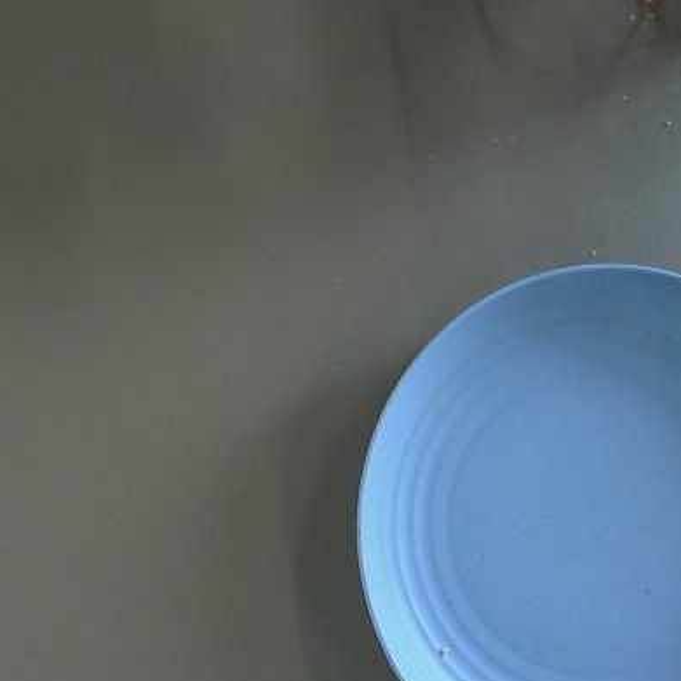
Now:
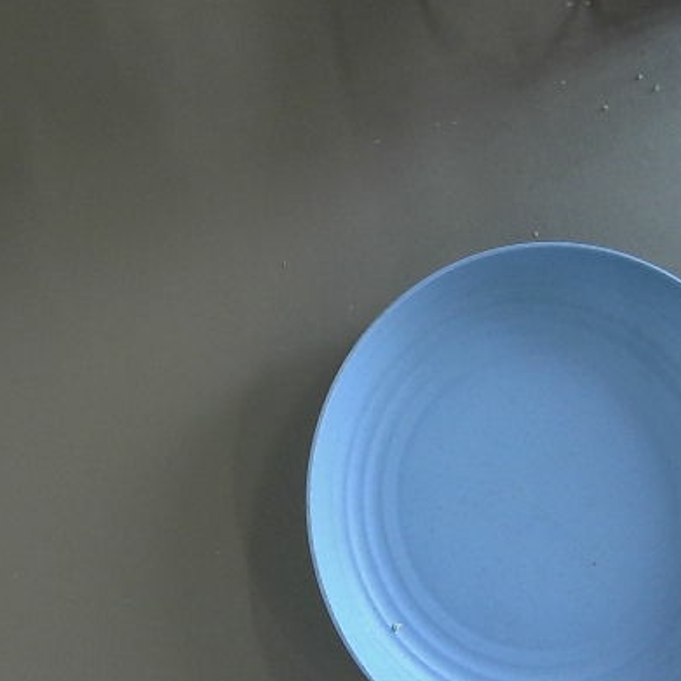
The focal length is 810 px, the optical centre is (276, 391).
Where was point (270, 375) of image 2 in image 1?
[321, 393]
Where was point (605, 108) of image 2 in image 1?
[667, 124]
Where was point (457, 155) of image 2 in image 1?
[514, 172]
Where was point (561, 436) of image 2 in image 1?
[616, 460]
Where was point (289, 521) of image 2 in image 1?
[338, 541]
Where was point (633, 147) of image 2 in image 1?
out of view
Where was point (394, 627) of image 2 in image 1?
[442, 652]
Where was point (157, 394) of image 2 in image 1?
[208, 411]
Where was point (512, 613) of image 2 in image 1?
[563, 640]
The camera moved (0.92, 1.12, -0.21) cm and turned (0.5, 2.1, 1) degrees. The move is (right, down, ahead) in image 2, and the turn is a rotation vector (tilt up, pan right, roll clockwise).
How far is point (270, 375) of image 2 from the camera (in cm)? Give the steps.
Same point in image 1: (321, 393)
Lens distortion: small
Corrected for the turn = (321, 393) rotated by (-0.5, -2.1, -1) degrees = (291, 400)
Disparity in y = 400 − 375 = 25 px
Pixels from centre = 400 − 391 = 9 px
Depth = (focal length × move down − pixels from centre × move ahead) / disparity = (810 × 1.12 − 9 × (-0.21)) / 25 = (907.2 − (-1.89)) / 25 = 909.09 / 25 = 36.4 cm
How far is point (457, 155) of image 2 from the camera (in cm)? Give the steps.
Same point in image 1: (514, 172)
Lens distortion: small
Corrected for the turn = (514, 172) rotated by (-0.5, -2.1, -1) degrees = (478, 178)
Disparity in y = 178 − 155 = 23 px
Pixels from centre = 178 − 391 = -213 px
Depth = (focal length × move down − pixels from centre × move ahead) / disparity = (810 × 1.12 − (-213) × (-0.21)) / 23 = (907.2 − 44.73) / 23 = 862.47 / 23 = 37.5 cm
